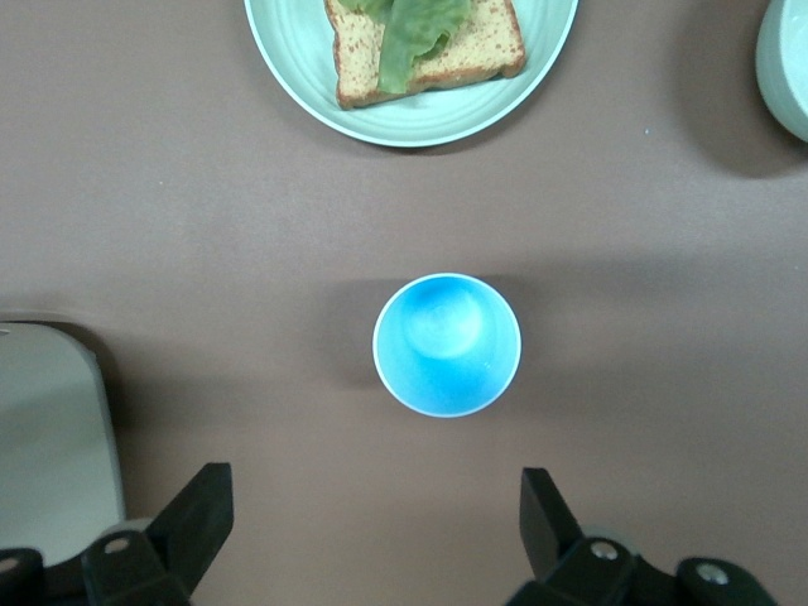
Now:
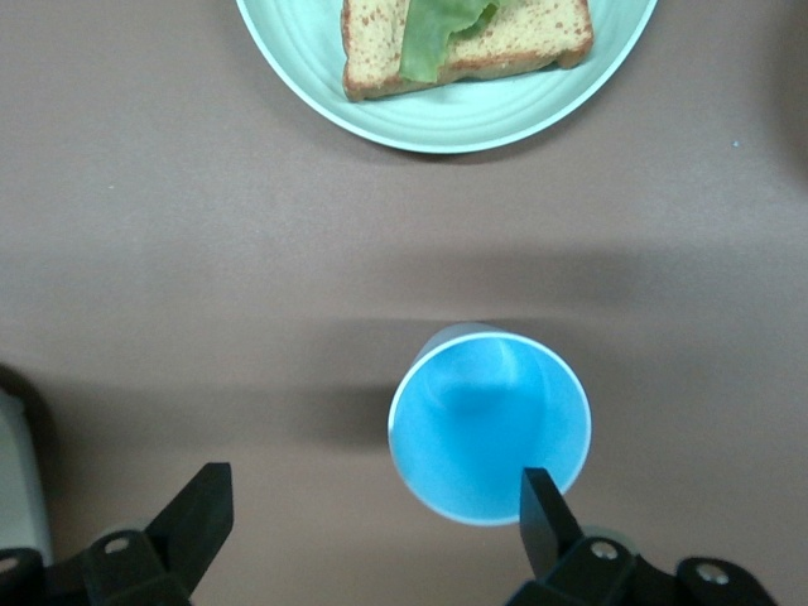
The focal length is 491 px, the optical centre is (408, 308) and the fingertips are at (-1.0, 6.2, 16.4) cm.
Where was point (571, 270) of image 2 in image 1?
[521, 236]
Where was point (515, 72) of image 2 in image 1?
[468, 82]
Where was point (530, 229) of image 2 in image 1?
[488, 204]
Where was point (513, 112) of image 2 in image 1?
[469, 113]
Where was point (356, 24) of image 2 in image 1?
[344, 51]
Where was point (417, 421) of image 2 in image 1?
[405, 360]
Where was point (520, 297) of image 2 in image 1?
[482, 258]
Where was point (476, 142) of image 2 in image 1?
[441, 136]
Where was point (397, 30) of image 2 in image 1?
[375, 55]
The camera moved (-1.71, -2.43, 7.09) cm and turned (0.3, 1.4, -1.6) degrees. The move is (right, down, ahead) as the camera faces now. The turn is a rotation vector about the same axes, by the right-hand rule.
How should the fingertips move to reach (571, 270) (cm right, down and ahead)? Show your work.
Match in image 1: (521, 236)
Lens distortion: small
Without the rotation = (521, 236) rotated by (-0.3, -1.4, 1.6) degrees = (510, 242)
Disparity in x = 510 - 571 = -61 px
Pixels from centre = 510 - 408 = 102 px
Depth = (focal length · move right - pixels from centre · move ahead) / disparity = (491 · (-1.71) - 102 · 7.09) / (-61) = (-839.61 - 723.18) / (-61) = -1562.79 / (-61) = 25.6 cm
Right of the camera = (x - centre x) · depth / focal length = (571 - 408) · 25.6 / 491 = 8.5 cm
Down from the camera = (y - centre y) · depth / focal length = (270 - 308) · 25.6 / 491 = -2.0 cm
Offset = (right, down, depth) - fingertips = (8.5, -2.0, 25.6) - (-1.0, 6.2, 16.4) = (9.5, -8.2, 9.2) cm
Is that point where the fingertips would close? no
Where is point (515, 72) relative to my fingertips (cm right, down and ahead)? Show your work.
Match in image 1: (468, 82)
Lens distortion: small
Without the rotation = (468, 82) rotated by (-0.3, -1.4, 1.6) degrees = (462, 87)
Disparity in x = 462 - 515 = -53 px
Pixels from centre = 462 - 408 = 54 px
Depth = (focal length · move right - pixels from centre · move ahead) / disparity = (491 · (-1.71) - 54 · 7.09) / (-53) = (-839.61 - 382.86) / (-53) = -1222.47 / (-53) = 23.1 cm
Right of the camera ≈ 5.1 cm
Down from the camera ≈ -11.2 cm
Offset = (right, down, depth) - fingertips = (5.1, -11.2, 23.1) - (-1.0, 6.2, 16.4) = (6.1, -17.4, 6.7) cm
Is that point where the fingertips would close? no
